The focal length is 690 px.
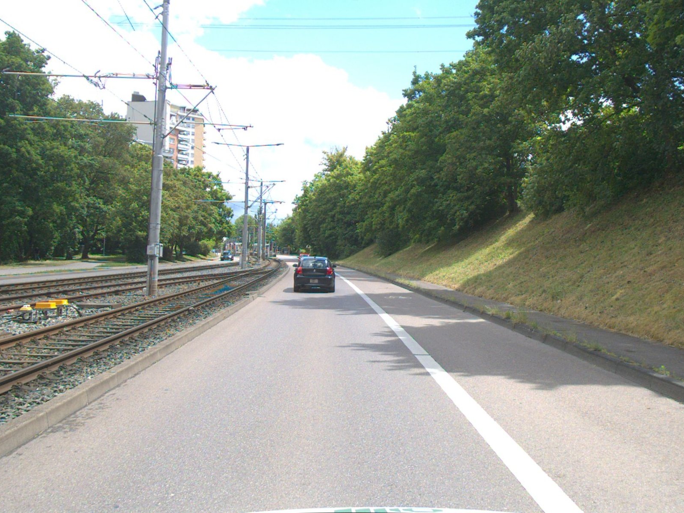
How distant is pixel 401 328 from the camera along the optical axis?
14.5 m

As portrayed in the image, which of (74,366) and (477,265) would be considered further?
(477,265)

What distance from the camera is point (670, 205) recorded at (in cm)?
2101

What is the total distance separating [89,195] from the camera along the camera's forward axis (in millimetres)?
70455

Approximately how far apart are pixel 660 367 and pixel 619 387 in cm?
68

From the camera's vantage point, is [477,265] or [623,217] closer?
[623,217]

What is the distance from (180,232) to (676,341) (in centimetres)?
7326

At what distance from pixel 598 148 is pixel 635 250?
23.3 ft

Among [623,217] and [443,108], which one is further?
[443,108]

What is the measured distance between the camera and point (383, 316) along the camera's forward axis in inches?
691

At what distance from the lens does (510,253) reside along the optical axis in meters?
31.0

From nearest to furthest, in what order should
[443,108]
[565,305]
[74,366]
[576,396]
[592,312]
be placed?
1. [576,396]
2. [74,366]
3. [592,312]
4. [565,305]
5. [443,108]

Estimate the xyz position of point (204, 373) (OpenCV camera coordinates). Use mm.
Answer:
(-1767, 1435, 8930)

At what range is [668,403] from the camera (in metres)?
7.32

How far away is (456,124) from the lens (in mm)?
50929

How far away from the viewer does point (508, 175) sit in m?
45.4

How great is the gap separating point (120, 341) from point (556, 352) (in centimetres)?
730

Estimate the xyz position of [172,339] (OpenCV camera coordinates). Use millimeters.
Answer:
(-2752, 1284, 11222)

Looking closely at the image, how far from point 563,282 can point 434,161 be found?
116ft

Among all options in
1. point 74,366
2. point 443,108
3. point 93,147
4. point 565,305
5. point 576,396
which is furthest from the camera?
point 93,147

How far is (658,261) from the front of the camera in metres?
15.3

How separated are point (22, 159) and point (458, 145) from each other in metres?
32.7

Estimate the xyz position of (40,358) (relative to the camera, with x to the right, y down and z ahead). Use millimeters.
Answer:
(-4562, 1474, 10537)
